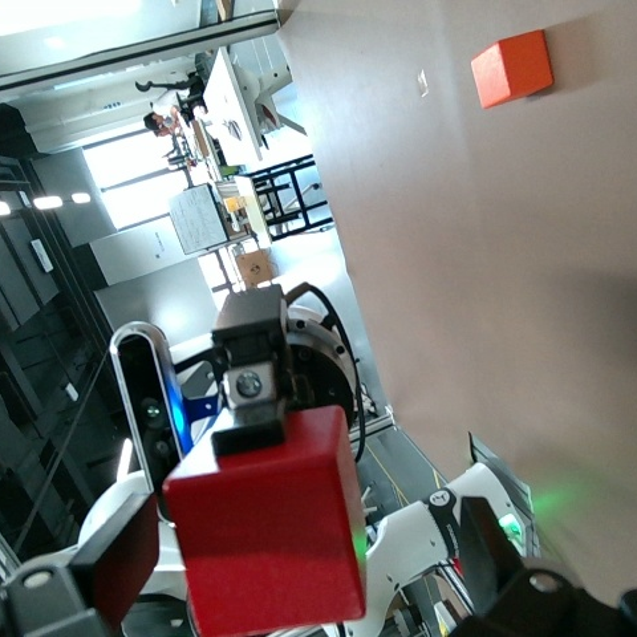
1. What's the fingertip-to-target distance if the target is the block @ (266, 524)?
16 mm
